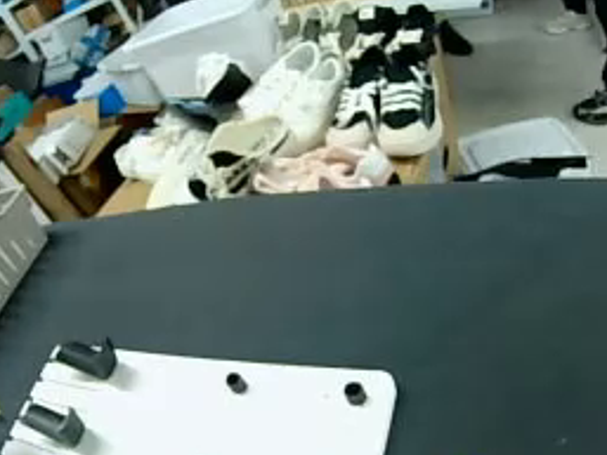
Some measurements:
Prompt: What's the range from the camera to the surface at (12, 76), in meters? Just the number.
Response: 3.486

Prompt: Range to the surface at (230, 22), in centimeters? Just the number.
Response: 111.9

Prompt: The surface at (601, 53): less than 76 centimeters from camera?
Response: No

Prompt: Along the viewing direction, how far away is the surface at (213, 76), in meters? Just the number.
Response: 1.047

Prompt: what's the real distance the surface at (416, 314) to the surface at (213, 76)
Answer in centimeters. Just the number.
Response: 86.6

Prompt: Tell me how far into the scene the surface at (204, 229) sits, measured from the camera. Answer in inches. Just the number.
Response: 18.4

